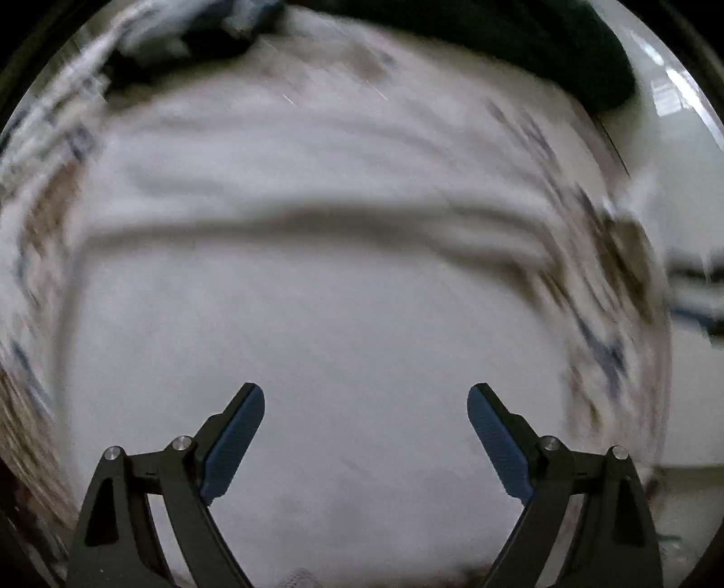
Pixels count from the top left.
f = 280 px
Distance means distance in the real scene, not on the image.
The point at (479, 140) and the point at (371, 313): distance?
Around 280mm
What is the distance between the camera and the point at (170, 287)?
Around 193mm
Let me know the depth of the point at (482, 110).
Around 324mm
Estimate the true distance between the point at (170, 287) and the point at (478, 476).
Around 318mm
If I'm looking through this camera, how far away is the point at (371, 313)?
Around 218mm
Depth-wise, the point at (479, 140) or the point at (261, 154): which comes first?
The point at (261, 154)
